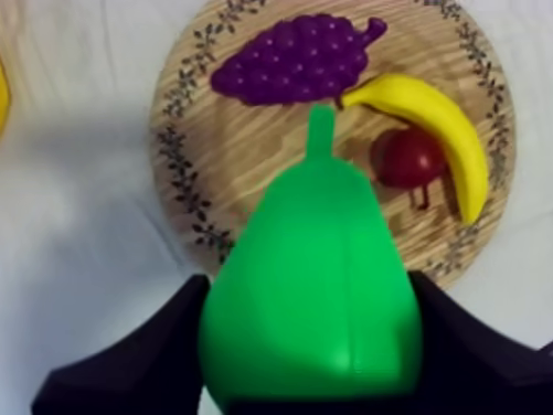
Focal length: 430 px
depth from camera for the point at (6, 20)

333mm.

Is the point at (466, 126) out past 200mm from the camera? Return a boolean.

True

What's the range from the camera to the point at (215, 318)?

105mm.

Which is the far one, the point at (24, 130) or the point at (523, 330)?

The point at (523, 330).

